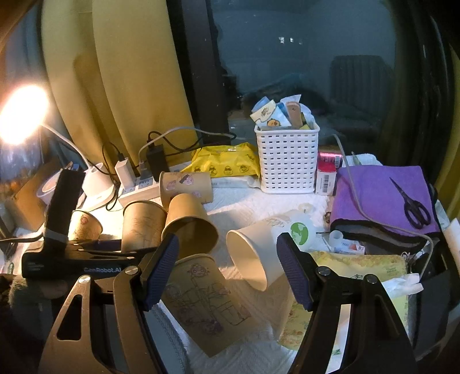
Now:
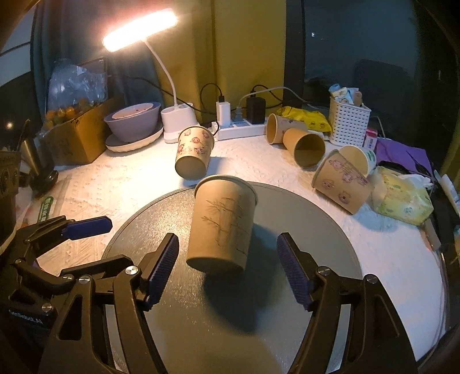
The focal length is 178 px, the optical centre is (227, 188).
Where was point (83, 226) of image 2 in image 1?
moved
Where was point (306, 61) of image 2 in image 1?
[224, 74]
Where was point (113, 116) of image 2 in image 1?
[43, 189]
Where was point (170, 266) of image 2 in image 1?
on the gripper
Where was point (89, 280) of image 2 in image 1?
on the gripper
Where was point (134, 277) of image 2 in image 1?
on the gripper
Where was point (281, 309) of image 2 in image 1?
out of view
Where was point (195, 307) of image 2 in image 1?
out of view
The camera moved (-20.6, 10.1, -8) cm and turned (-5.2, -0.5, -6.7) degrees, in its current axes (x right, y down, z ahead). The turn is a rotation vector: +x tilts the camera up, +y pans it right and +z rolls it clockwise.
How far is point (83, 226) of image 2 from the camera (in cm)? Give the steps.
Same point in image 1: it moved, so can't triangulate
Depth by eye ≈ 13.4 cm
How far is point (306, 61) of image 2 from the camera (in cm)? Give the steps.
Same point in image 1: (224, 74)
Lens distortion: too large to triangulate
Depth by eye ≈ 38.7 cm
